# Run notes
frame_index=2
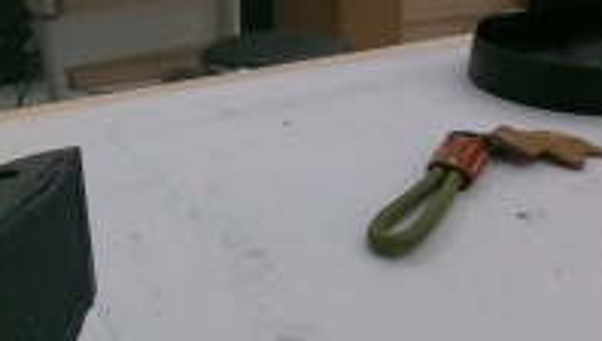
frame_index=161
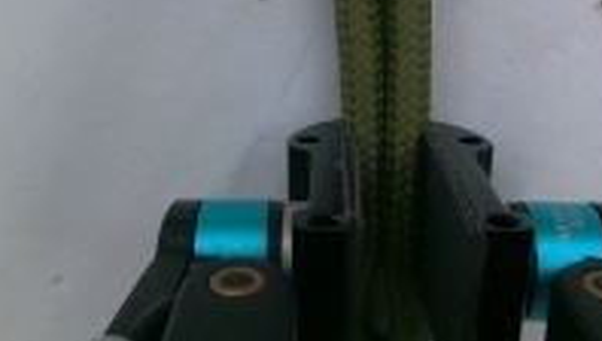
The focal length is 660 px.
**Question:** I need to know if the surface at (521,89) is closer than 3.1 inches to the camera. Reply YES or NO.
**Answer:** NO

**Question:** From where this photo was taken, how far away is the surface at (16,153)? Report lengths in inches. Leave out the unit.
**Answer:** 4.4

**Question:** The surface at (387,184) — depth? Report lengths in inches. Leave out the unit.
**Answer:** 3.6

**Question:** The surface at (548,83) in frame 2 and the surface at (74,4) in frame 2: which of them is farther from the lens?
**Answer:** surface at (74,4) in frame 2

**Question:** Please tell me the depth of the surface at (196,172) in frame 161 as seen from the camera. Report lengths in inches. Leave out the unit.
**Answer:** 4.4

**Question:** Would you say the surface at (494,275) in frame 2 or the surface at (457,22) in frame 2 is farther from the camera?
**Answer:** surface at (457,22) in frame 2

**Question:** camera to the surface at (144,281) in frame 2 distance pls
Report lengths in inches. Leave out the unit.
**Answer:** 9.5

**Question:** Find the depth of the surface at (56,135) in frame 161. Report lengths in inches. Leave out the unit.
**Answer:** 4.4

